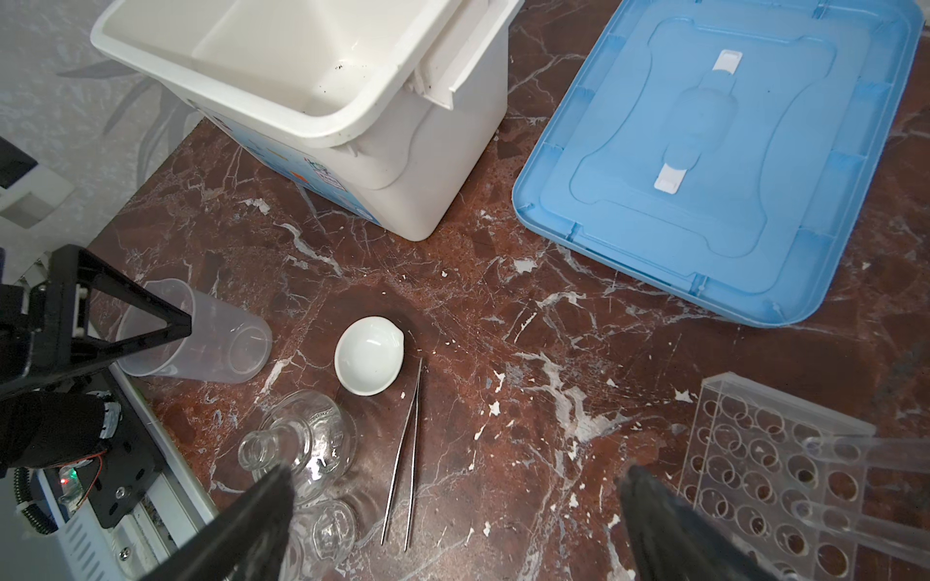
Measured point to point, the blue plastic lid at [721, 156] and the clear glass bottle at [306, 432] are 0.413 metres apart.
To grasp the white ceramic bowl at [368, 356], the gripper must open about 0.063 metres.
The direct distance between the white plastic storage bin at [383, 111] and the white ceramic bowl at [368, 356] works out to 0.193 metres.
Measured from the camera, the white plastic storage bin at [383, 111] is 0.196 metres away.
